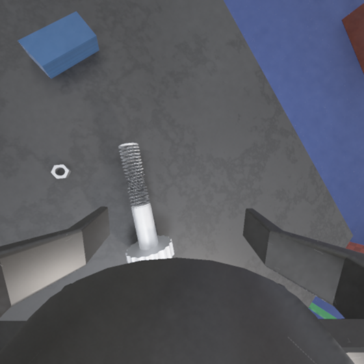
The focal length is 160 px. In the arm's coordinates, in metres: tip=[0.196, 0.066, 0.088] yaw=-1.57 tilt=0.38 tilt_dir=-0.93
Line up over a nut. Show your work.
Nut: pixel (56, 170)
Spot straight below the gripper: (153, 203)
Gap right in the image ≈ -0.097 m
Gap up in the image ≈ 0.036 m
Image right, in the arm's axes = (cos(yaw), sin(yaw)) = (cos(-1.57), sin(-1.57)) = (0.001, -1.000)
Image up, in the arm's axes = (-sin(yaw), cos(yaw)) = (1.000, 0.001)
Move = gap right × image right + gap up × image up = -0.097 × (0.001, -1.000) + 0.036 × (1.000, 0.001) = (0.036, 0.097) m
Goal = tip + move = (0.196, 0.066) + (0.036, 0.097) = (0.232, 0.163) m
Length of the move = √(0.036² + 0.097²) = 0.103 m
Lined up already (within 0.02 m)? 0.103 ≥ 0.02, so no
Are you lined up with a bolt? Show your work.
Bolt: pixel (142, 212)
Spot straight below the gripper: (153, 203)
Gap right in the image ≈ -0.016 m
Gap up in the image ≈ -0.004 m
Image right, in the arm's axes = (cos(yaw), sin(yaw)) = (cos(-1.57), sin(-1.57)) = (0.001, -1.000)
Image up, in the arm's axes = (-sin(yaw), cos(yaw)) = (1.000, 0.001)
Move = gap right × image right + gap up × image up = -0.016 × (0.001, -1.000) + (-0.004) × (1.000, 0.001) = (-0.004, 0.016) m
Goal = tip + move = (0.196, 0.066) + (-0.004, 0.016) = (0.192, 0.082) m
Length of the move = √((-0.004)² + 0.016²) = 0.016 m
Lined up (within 0.02 m)? 0.016 < 0.02, so yes
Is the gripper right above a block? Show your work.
Block: pixel (60, 44)
Spot straight below the gripper: (153, 203)
Gap right in the image ≈ -0.091 m
Gap up in the image ≈ 0.151 m
Image right, in the arm's axes = (cos(yaw), sin(yaw)) = (cos(-1.57), sin(-1.57)) = (0.001, -1.000)
Image up, in the arm's axes = (-sin(yaw), cos(yaw)) = (1.000, 0.001)
Move = gap right × image right + gap up × image up = -0.091 × (0.001, -1.000) + 0.151 × (1.000, 0.001) = (0.151, 0.091) m
Goal = tip + move = (0.196, 0.066) + (0.151, 0.091) = (0.347, 0.157) m
Length of the move = √(0.151² + 0.091²) = 0.176 m
Lined up (within 0.02 m)? 0.176 ≥ 0.02, so no
